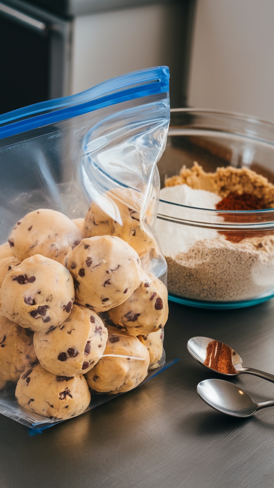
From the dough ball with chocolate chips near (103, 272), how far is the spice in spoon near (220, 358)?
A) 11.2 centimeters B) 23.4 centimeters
A)

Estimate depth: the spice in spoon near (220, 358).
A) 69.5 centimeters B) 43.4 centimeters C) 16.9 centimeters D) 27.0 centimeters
B)

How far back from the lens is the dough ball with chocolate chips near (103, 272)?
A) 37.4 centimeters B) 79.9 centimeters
A)

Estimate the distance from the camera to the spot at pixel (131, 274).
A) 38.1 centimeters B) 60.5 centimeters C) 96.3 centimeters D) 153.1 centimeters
A)

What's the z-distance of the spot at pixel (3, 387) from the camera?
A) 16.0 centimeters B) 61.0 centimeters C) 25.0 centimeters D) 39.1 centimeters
D)

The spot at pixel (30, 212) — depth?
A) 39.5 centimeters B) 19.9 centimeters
A)

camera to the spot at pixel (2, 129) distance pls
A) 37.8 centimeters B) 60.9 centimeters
A)

